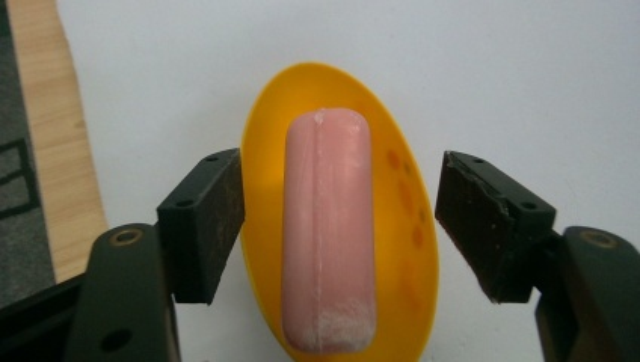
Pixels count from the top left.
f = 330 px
[request] Give me the direct distance from the surface at x=71, y=82 to the surface at x=109, y=246. (in m) Roughly is fine. Return JSON.
[reply] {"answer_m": 0.20}
[request] How much is the distance from the surface at x=123, y=160 to the surface at x=177, y=284, in m? Roughly is fine. Return JSON.
[reply] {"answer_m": 0.14}
[request] The surface at x=109, y=246 — depth, in m? Roughly is fine. Return JSON.
[reply] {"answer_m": 0.07}
[request] The surface at x=18, y=245 — depth, in m? Roughly is fine. Return JSON.
[reply] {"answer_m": 0.87}
[request] Estimate how far from the lens the surface at x=145, y=101 is. (in m) Roughly is fine. Return JSON.
[reply] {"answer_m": 0.20}
[request] Is the gap between the camera and the surface at x=177, y=284 smaller than 0.04 metres? Return JSON.
[reply] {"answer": false}
[request] What's the camera's distance to the surface at x=71, y=82, in m? Roughly is fine. Return JSON.
[reply] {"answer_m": 0.21}
[request] How far away does the surface at x=177, y=68 sit from the point where this was shot, in m? Roughly is fine. Return JSON.
[reply] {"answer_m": 0.20}
